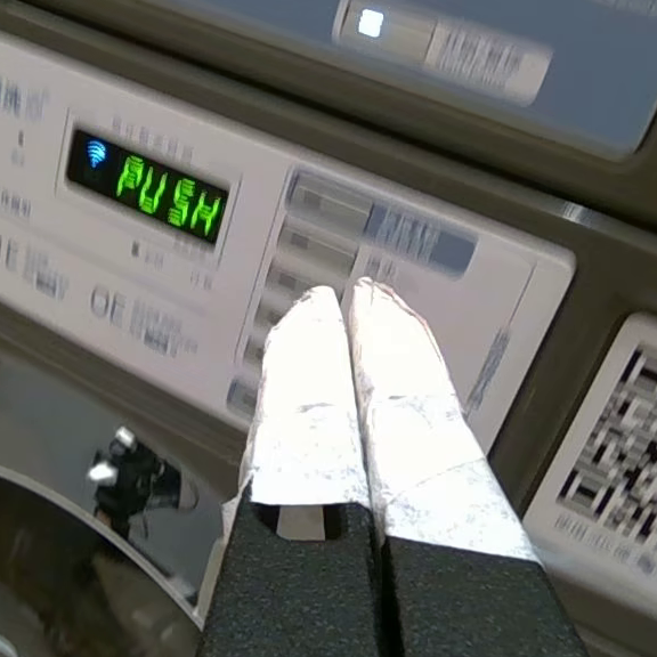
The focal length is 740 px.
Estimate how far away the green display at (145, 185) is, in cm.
28.3
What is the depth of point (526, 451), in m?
0.25
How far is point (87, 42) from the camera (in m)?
0.27
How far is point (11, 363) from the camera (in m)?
0.34
